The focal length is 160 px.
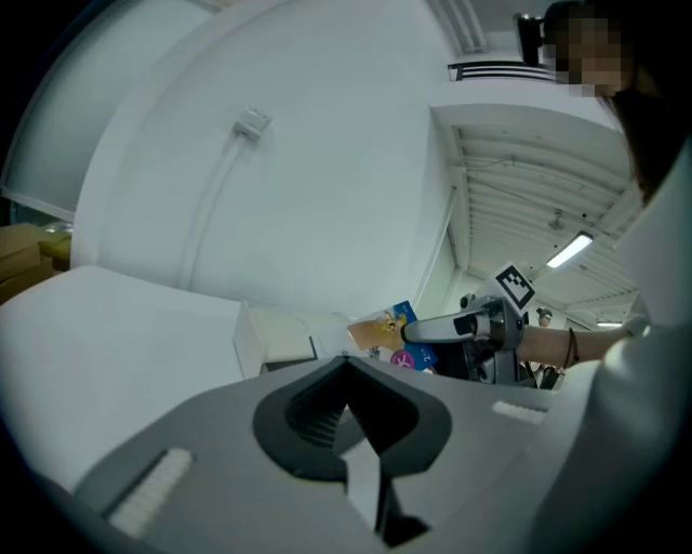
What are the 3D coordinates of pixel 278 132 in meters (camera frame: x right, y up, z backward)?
(-0.213, 0.452, -0.393)

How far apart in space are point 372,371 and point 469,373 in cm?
19.8

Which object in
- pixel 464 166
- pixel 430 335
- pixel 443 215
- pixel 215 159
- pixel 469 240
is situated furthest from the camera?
pixel 469 240

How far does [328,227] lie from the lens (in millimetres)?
663

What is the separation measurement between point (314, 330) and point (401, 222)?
3.388 feet

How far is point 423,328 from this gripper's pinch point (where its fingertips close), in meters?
0.106

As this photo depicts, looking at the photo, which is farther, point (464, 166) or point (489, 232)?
point (489, 232)

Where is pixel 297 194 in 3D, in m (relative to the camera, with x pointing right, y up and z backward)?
(-0.168, 0.286, -0.522)

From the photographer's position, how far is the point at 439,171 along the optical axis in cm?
134.2

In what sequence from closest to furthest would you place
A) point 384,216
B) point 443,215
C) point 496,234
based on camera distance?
point 384,216
point 443,215
point 496,234

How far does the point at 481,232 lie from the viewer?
2818 mm

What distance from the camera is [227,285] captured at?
0.450 metres

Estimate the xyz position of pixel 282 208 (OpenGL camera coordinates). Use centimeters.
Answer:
(-21.2, 22.7, -50.2)

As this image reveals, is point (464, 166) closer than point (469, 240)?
Yes

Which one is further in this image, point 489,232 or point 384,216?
point 489,232

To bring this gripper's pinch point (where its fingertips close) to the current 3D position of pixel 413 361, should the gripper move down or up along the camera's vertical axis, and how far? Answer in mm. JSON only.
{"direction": "down", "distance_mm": 49}

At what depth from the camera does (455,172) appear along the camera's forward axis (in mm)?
1553

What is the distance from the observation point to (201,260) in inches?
14.75

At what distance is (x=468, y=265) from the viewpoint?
4.930m

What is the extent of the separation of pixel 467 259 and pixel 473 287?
1391mm

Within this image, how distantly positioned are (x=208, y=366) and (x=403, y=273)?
4.646 feet

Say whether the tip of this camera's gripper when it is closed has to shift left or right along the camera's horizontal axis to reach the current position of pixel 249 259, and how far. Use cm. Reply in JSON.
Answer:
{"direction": "left", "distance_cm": 31.9}

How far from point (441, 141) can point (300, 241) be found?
1.763 metres

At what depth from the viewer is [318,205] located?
59.3 centimetres

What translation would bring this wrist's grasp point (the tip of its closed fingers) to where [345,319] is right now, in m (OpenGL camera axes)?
(-0.010, -0.056, -0.291)

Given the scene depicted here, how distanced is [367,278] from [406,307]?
0.799m

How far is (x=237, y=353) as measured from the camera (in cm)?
23.3
